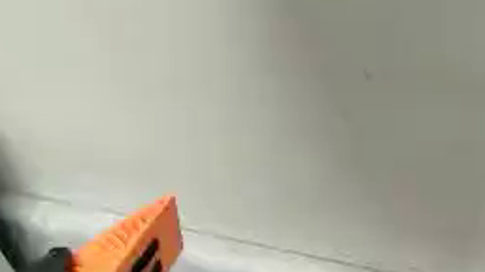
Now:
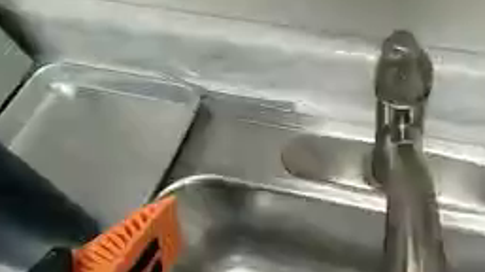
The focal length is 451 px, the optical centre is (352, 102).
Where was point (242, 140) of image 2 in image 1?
out of view
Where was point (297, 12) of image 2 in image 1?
[343, 244]
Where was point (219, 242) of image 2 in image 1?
out of view
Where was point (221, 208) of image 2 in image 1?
out of view
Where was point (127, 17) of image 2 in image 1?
hidden
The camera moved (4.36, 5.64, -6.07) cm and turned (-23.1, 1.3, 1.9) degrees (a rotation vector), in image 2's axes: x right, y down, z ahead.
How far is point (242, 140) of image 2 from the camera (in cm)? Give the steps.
Same point in image 1: out of view, so can't triangulate
Estimated depth: about 54.5 cm
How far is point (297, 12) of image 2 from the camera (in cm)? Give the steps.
Same point in image 1: (343, 244)
Lens distortion: small
Corrected for the turn = (343, 244) rotated by (23.1, -1.3, -1.9) degrees = (335, 58)
Disparity in y = 58 - 12 = 46 px
Pixels from centre = 58 - 102 = -44 px
Depth = (focal length * move down - pixels from centre * move ahead) / disparity = (451 * 5.64 - (-44) * (-6.07)) / 46 = (2543.64 - 267.08) / 46 = 2276.56 / 46 = 49.5 cm
